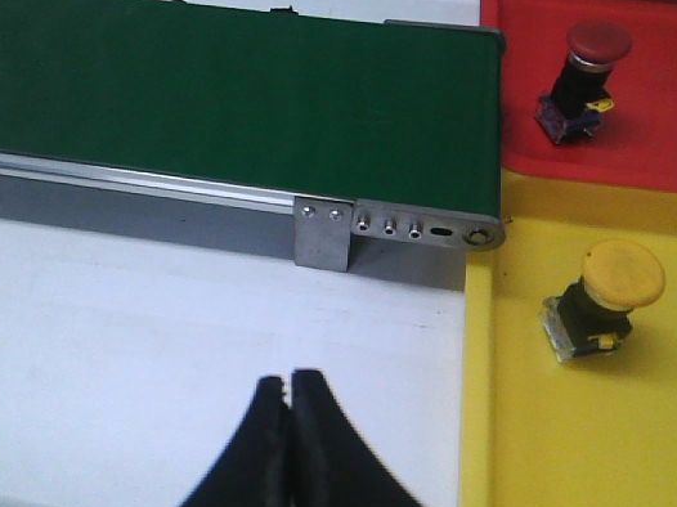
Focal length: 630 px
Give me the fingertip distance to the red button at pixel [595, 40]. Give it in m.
0.374 m.
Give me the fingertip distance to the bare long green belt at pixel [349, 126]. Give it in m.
0.279 m.
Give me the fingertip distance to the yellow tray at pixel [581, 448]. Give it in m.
0.275 m.
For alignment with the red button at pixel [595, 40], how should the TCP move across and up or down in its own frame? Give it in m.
0.187 m right, then 0.054 m up.
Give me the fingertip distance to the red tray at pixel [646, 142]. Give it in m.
0.433 m.
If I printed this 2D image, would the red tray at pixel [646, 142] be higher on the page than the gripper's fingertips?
Yes.
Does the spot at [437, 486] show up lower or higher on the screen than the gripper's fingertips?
Lower.
